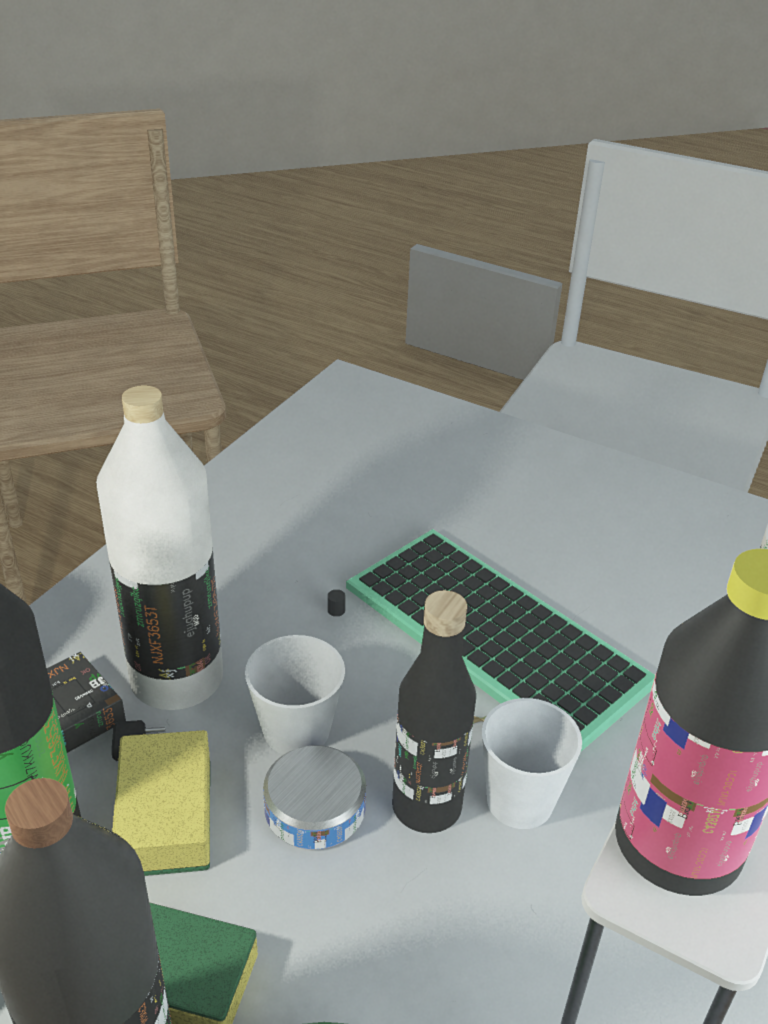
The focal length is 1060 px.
- Looking at the picture, what's the actual width of the bottle @ (161, 557)? Roughly is fine.
- Probably around 0.09 m.
- the sponge @ (165, 800) how wide
Roughly is fine.
- Around 0.07 m, I'd say.
- Jaw opening for the can @ (314, 797)? Roughly is fine.
- Best guess: 0.08 m.
- longest dimension the sponge @ (165, 800)
Roughly is fine.
- Probably 0.12 m.
- Depth estimate for the sponge @ (165, 800), please. Roughly is fine.
- 0.85 m.
